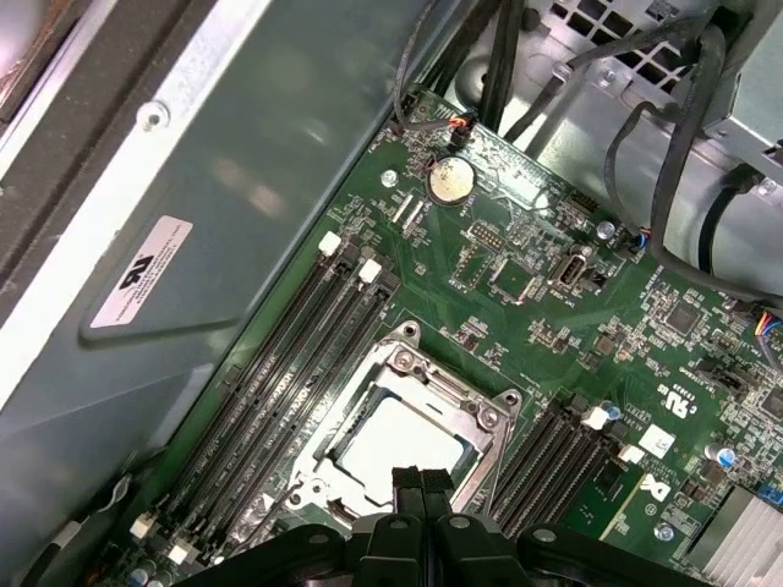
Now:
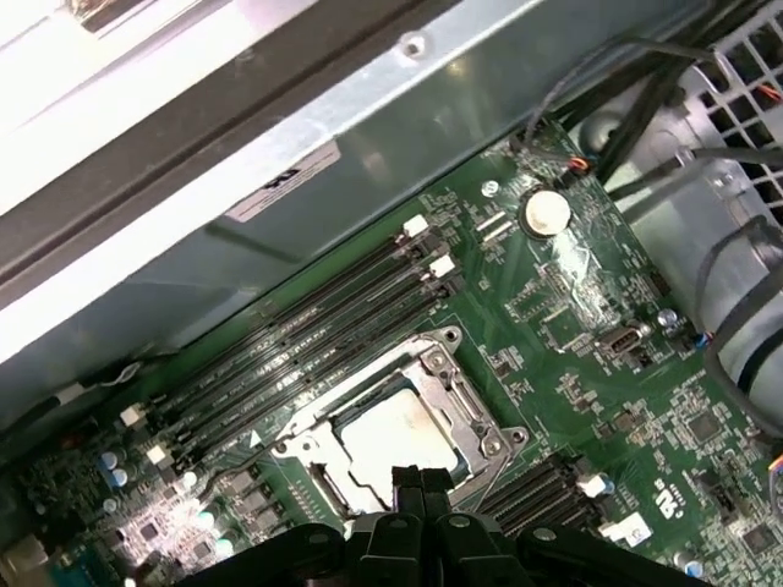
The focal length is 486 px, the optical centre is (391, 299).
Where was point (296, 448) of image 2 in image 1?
[308, 494]
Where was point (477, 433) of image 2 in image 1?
[470, 412]
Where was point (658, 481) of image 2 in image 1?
[661, 386]
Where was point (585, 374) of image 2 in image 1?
[550, 315]
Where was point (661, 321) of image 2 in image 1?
[601, 235]
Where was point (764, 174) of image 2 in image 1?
[640, 59]
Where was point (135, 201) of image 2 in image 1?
out of view
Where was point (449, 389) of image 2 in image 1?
[427, 381]
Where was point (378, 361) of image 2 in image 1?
[351, 382]
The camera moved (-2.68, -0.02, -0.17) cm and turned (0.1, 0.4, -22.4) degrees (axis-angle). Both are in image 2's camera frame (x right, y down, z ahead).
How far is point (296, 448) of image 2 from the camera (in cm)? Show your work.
In image 1: (308, 494)
Lens distortion: small
With the camera's turn undone = (308, 494) rotated by (-0.1, -0.4, 22.4) degrees = (236, 448)
Parallax in x = 236 - 296 = -60 px
Pixels from centre = 236 - 391 = -155 px
Depth = (focal length × move right - pixels from centre × move ahead) / parallax = (486 × (-2.68) - (-155) × (-0.17)) / (-60) = (-1302.48 - 26.35) / (-60) = -1328.83 / (-60) = 22.1 cm
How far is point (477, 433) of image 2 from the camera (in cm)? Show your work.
In image 1: (470, 412)
Lens distortion: small
With the camera's turn undone = (470, 412) rotated by (-0.1, -0.4, 22.4) degrees = (417, 434)
Parallax in x = 417 - 477 = -60 px
Pixels from centre = 417 - 391 = 26 px
Depth = (focal length × move right - pixels from centre × move ahead) / parallax = (486 × (-2.68) - 26 × (-0.17)) / (-60) = (-1302.48 - (-4.42)) / (-60) = -1298.06 / (-60) = 21.6 cm
